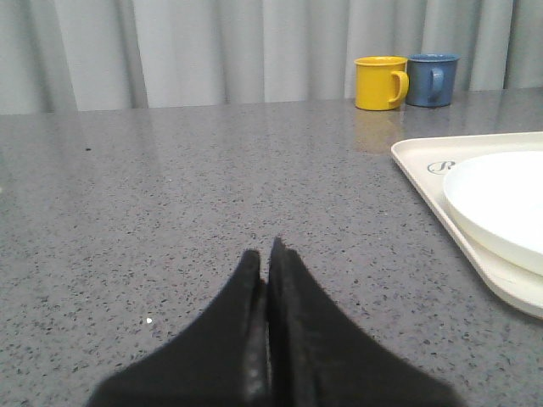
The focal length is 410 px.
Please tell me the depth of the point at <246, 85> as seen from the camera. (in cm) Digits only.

69.7

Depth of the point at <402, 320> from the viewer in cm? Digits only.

21.5

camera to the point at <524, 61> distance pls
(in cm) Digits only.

67.8

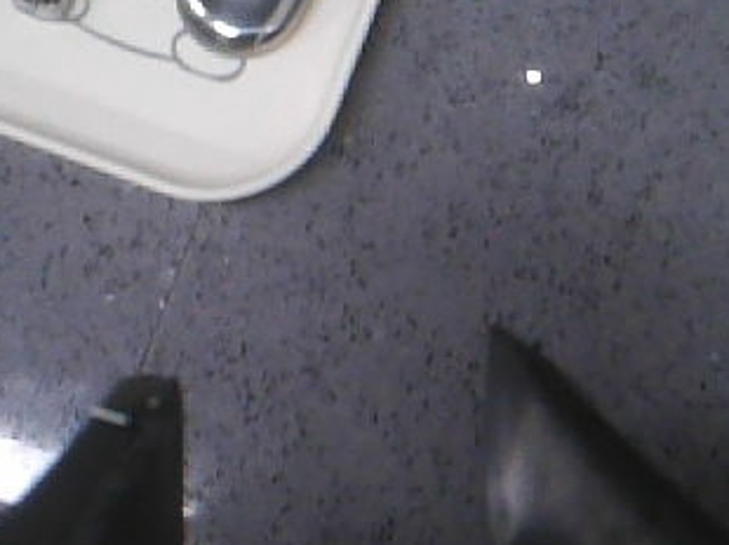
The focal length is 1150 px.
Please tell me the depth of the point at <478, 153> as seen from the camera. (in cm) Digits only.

30.9

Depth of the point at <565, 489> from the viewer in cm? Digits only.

9.1

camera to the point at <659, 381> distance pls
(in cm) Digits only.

30.3

